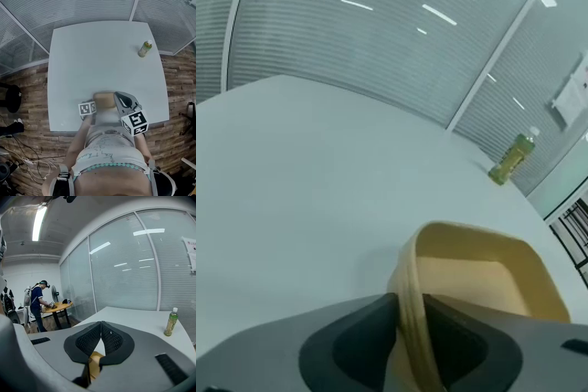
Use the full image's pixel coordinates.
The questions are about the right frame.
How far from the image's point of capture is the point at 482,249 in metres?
0.141

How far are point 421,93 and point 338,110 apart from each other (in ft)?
1.559

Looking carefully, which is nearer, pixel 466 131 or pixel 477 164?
pixel 477 164

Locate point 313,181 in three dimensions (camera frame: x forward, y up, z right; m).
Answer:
(0.184, 0.018, -0.090)

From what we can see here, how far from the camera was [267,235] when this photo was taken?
11.8cm

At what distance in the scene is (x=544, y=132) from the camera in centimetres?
86.1

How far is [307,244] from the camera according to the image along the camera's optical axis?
127mm

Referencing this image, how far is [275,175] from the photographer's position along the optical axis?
0.168 m

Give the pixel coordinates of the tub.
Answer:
(483, 282)

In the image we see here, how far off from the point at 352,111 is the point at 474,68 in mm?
634

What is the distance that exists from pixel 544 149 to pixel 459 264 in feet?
4.577

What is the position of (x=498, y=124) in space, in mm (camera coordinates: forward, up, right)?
(822, 426, 593)

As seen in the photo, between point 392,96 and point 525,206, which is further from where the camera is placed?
point 392,96

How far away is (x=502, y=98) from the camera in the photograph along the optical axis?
0.725 meters

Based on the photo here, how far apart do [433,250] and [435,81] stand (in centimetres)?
78.6

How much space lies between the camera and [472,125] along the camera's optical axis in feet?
2.698

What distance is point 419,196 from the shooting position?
24.2 cm

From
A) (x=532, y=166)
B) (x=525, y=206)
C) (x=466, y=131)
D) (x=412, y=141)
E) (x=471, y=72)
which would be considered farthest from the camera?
(x=532, y=166)
